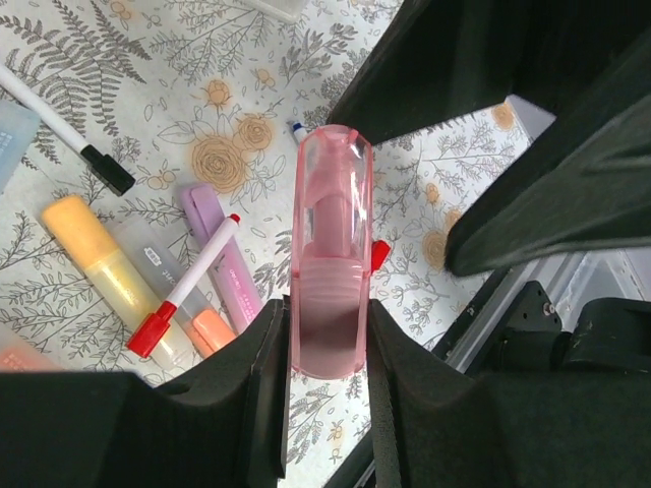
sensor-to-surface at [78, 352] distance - 25.4 cm
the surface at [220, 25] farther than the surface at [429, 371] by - 26.0 cm
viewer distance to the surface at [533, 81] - 15.3 cm
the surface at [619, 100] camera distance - 8.0 cm
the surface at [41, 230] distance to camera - 25.6 cm
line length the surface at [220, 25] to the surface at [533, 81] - 27.0 cm
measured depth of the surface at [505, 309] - 45.5 cm
